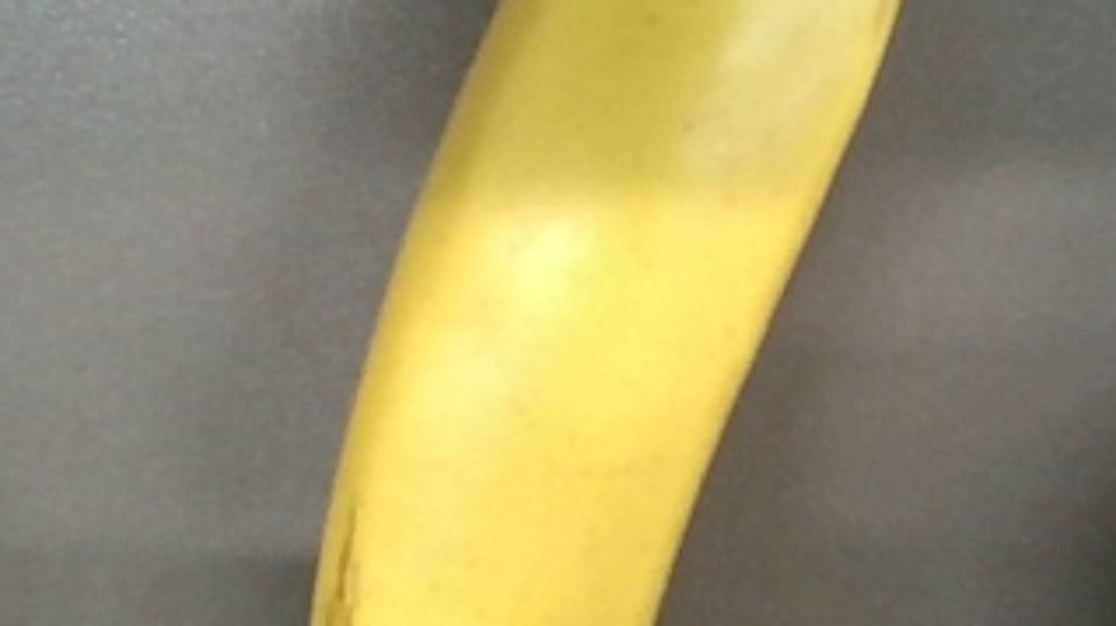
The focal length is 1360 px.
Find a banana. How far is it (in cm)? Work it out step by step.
Pixel: (680, 50)
Edges: (384, 309), (726, 411)
Span in pixels = sqrt((726 - 384)^2 + (411 - 309)^2) = 357 px
True span ≈ 3.4 cm
Depth = focal length * true span / span in pixels = 1360 * 3.4 / 357 = 13.0 cm
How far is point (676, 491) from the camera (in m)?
0.132
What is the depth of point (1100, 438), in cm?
16.7
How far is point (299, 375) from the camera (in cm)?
16.9
